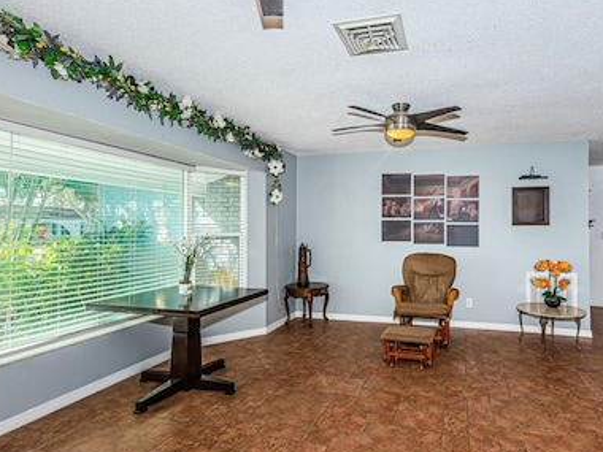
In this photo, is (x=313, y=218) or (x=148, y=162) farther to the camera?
(x=313, y=218)

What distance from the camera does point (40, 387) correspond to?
3.05 meters

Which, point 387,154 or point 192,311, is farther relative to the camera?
point 387,154

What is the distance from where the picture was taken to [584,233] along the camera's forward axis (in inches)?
169

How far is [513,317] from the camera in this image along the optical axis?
15.2 feet

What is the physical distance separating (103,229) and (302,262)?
2.54 m

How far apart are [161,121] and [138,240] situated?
124 centimetres

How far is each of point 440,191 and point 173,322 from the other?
3580 mm

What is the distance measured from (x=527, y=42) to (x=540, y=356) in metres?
3.18

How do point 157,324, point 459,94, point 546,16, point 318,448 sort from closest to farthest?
point 546,16, point 318,448, point 459,94, point 157,324

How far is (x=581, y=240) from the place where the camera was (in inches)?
170

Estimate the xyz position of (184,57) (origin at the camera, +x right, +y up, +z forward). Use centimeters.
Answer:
(-72, 108, 263)

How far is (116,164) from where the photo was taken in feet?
12.5

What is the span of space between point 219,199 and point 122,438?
9.05 ft

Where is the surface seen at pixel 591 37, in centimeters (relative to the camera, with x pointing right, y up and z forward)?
(163, 106, 190)

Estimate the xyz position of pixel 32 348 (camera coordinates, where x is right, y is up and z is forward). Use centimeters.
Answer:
(-188, -88, 312)

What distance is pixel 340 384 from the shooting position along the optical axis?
3.28m

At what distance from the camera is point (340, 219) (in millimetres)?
5626

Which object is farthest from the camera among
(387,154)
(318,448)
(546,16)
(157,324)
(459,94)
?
(387,154)

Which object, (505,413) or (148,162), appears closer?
(505,413)

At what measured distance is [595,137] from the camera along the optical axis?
4019mm

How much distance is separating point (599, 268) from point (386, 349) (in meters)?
4.56

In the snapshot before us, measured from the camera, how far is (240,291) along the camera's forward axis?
12.4 feet
